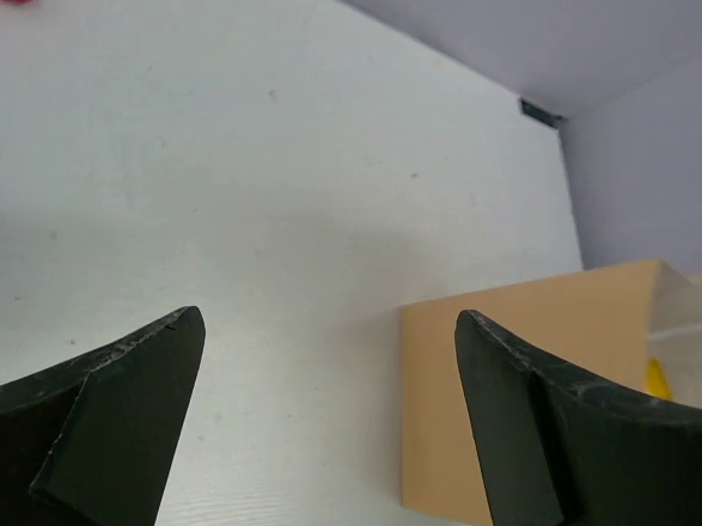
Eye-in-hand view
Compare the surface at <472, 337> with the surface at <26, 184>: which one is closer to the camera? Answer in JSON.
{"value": "surface at <472, 337>"}
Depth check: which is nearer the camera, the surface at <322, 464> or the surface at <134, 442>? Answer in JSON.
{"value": "surface at <134, 442>"}
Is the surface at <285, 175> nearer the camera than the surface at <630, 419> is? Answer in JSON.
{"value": false}
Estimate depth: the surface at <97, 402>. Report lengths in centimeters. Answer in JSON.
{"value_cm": 9}
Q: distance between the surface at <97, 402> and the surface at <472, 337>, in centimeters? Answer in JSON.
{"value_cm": 9}
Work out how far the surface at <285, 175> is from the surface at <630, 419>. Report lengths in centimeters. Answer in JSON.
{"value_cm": 45}
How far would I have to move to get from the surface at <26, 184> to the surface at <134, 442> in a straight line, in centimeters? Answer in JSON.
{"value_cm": 32}
